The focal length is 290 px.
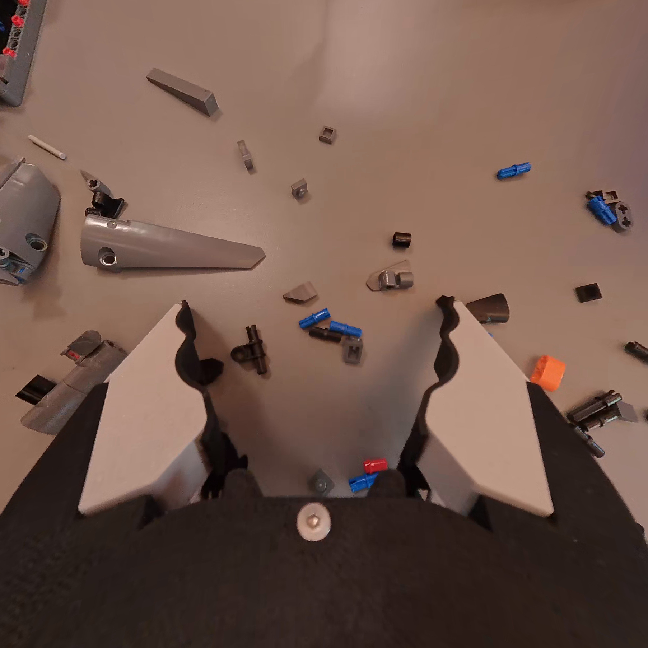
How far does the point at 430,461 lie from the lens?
2.79 inches

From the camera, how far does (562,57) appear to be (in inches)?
6.91

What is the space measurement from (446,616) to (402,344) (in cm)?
11.0

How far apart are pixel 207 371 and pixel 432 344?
10.9 cm

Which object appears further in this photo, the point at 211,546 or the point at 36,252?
the point at 36,252

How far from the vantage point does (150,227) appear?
141mm

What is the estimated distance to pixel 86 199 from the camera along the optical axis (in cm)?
15.6

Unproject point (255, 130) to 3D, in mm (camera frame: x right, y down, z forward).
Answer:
(-40, -112, 166)

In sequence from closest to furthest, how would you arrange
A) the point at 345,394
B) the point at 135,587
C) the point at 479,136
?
the point at 135,587 < the point at 345,394 < the point at 479,136

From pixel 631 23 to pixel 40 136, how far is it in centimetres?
36.1

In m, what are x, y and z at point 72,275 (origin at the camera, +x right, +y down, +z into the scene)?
(-0.132, -0.026, 0.148)

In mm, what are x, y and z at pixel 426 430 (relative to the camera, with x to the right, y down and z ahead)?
(25, 26, 71)

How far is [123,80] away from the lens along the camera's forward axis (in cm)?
17.1

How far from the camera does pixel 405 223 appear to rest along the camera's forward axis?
15.6cm

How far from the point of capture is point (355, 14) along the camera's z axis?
181mm

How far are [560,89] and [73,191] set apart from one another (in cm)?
28.5

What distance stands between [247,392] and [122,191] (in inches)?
5.20

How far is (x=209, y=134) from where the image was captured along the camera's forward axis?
0.165 m

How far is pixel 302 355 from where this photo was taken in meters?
0.142

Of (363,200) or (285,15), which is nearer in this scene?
(363,200)

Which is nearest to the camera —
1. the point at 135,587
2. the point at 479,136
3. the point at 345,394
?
the point at 135,587

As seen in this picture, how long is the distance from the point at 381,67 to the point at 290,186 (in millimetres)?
96

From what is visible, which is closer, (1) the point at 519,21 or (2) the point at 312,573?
(2) the point at 312,573
